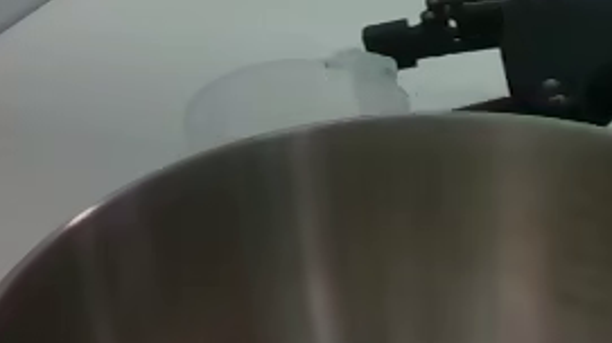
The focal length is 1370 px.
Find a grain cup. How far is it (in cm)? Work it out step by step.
Pixel: (294, 102)
Endpoints: (185, 115), (396, 76)
Size in pixels = sqrt((396 - 185)^2 + (115 - 76)^2) = 215 px
Real size: about 9.5 cm
Depth = focal length * real size / size in pixels = 1370 * 9.5 / 215 = 60.5 cm
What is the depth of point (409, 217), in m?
0.40
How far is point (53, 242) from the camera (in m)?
0.34
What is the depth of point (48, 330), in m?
0.33
